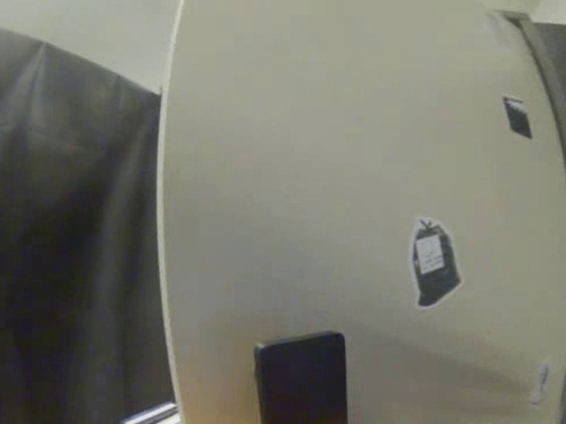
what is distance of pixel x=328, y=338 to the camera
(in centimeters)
Depth: 11.5 cm.
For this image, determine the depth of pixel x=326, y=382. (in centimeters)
Maybe 11.1 cm.
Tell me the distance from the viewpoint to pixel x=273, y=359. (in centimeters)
10.9 cm from the camera.
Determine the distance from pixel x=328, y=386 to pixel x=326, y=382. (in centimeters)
That's roughly 0.2 cm.
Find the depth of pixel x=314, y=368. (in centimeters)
Roughly 11.1 cm from the viewpoint.
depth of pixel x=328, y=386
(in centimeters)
It's about 11.1 cm away.
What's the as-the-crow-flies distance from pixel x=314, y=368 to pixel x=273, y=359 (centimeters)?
Just about 1.5 cm.
